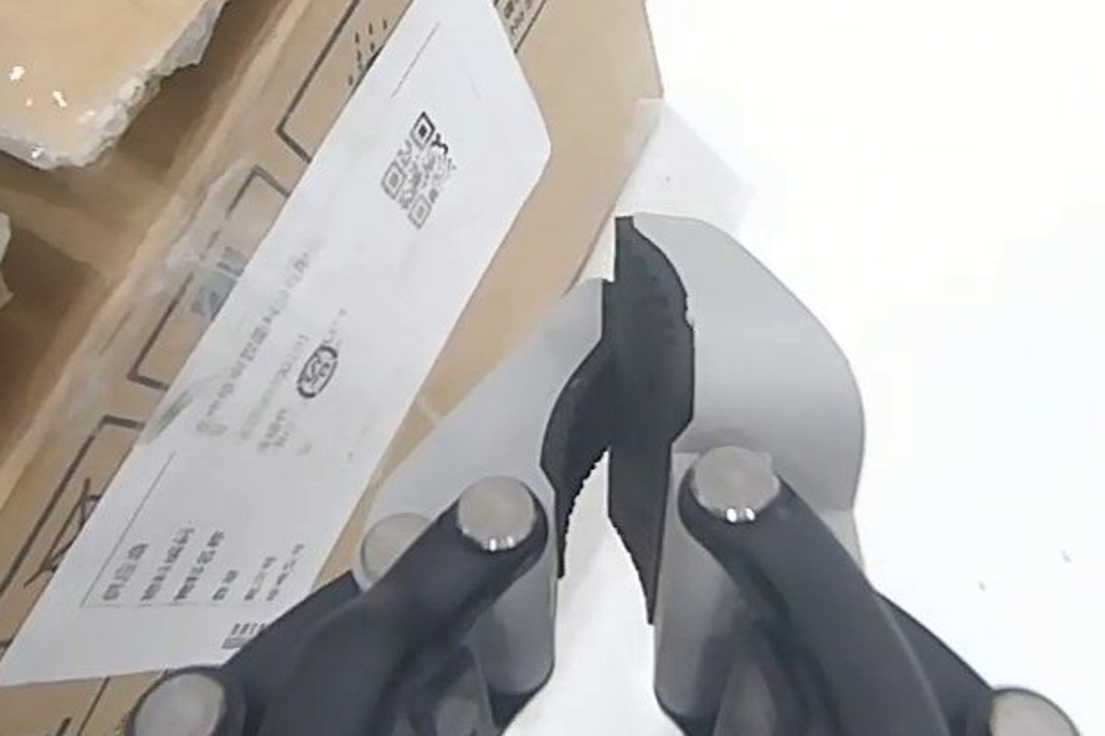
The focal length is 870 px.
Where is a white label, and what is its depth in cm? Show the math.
Position in the image: (301, 321)
Opposite edges: (116, 676), (514, 52)
Apparent size = sqrt((514 - 116)**2 + (676 - 52)**2) = 740 px
Real size ~ 12.9 cm
Distance = focal length * real size / apparent size = 870 * 12.9 / 740 = 15.2 cm
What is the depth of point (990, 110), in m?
0.262
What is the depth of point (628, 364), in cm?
10.6
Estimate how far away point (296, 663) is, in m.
0.072
